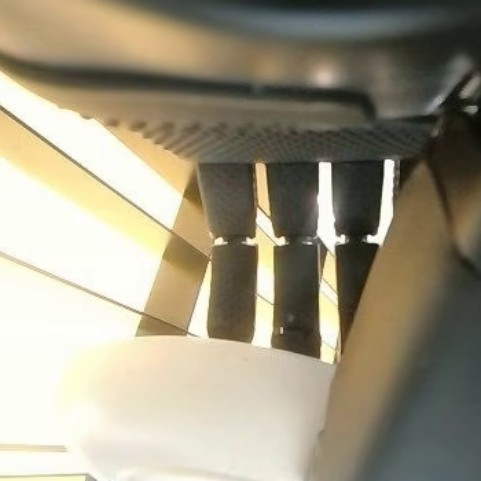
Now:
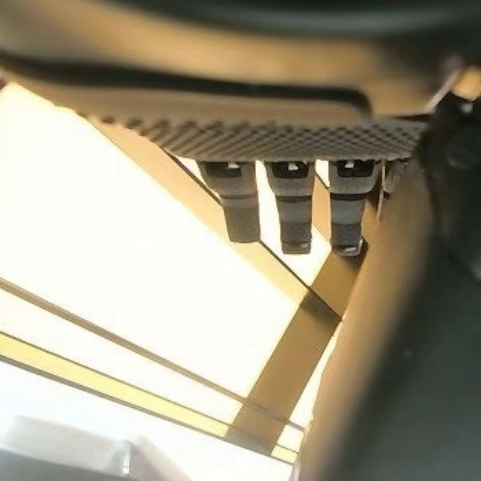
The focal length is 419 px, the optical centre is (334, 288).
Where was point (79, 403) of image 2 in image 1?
out of view
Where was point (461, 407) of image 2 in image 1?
on the gripper
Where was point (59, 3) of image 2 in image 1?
on the gripper
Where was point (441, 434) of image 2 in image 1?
on the gripper
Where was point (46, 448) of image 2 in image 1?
out of view
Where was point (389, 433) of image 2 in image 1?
on the gripper
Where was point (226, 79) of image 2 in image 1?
on the gripper
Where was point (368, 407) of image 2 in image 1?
on the gripper
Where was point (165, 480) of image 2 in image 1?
out of view
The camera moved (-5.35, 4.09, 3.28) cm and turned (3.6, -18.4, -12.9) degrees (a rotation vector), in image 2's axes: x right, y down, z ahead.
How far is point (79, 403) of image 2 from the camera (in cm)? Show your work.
Same point in image 1: out of view, so can't triangulate
Estimated depth ~ 43.9 cm
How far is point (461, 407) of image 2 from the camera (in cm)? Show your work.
Same point in image 1: it moves with the camera, so can't triangulate
Estimated depth ~ 5.8 cm
